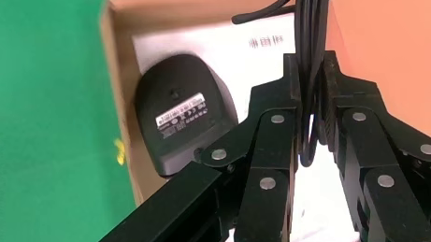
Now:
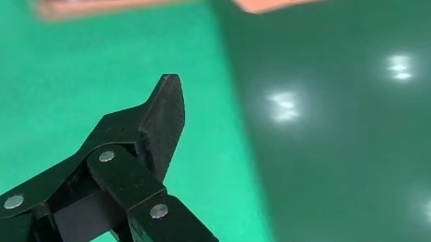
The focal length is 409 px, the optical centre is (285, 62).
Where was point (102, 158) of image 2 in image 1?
on the gripper
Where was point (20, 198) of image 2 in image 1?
on the gripper
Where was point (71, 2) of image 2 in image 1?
out of view
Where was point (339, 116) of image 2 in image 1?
out of view
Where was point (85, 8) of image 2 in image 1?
out of view
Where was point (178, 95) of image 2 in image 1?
on the gripper
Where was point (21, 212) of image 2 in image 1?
on the gripper
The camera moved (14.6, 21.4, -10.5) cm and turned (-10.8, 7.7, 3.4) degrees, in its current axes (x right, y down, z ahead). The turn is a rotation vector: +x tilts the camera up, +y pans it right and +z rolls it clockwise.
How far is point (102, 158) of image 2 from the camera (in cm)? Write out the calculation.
Same point in image 1: it moves with the camera, so can't triangulate
Estimated depth ≈ 9.8 cm
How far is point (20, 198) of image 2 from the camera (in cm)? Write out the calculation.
Same point in image 1: it moves with the camera, so can't triangulate
Estimated depth ≈ 8.8 cm
